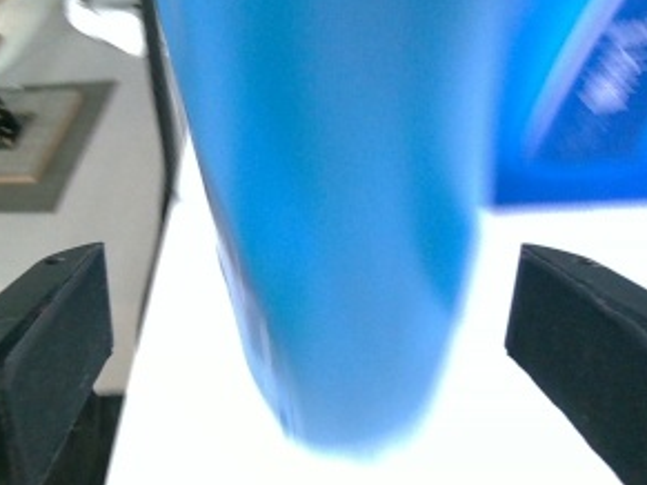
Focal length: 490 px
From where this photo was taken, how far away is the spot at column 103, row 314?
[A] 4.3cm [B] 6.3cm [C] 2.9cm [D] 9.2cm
D
